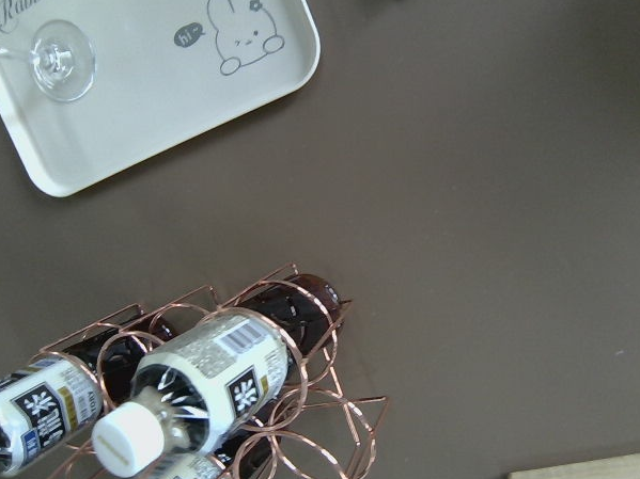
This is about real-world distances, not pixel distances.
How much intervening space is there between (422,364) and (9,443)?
0.313 meters

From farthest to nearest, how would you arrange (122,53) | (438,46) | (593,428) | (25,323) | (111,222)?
(25,323) → (111,222) → (122,53) → (593,428) → (438,46)

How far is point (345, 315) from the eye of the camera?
16.77 inches

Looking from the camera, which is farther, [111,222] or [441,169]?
[111,222]

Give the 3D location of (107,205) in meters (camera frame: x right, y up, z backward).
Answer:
(-0.200, 0.032, -0.466)

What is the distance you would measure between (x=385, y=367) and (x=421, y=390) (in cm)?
3.7

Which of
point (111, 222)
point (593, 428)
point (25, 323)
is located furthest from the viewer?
point (25, 323)

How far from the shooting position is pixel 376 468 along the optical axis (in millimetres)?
450

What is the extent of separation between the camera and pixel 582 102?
355 mm

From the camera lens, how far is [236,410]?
11.62 inches

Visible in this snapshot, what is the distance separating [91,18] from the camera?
17.05 inches

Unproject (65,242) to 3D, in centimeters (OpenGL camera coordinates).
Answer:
(-25.0, -0.3, -48.6)

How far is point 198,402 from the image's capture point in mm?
280

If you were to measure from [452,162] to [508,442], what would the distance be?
23.9 cm

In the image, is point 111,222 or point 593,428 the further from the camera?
point 111,222

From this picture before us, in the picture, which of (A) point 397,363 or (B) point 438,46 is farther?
(A) point 397,363

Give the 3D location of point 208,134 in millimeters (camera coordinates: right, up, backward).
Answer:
(-96, 91, -428)

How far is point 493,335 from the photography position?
0.401 m

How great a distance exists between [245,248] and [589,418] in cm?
31.7

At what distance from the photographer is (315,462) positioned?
18.25 inches

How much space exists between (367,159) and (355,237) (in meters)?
0.065

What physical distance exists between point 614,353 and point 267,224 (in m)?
0.297

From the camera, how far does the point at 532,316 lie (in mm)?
391
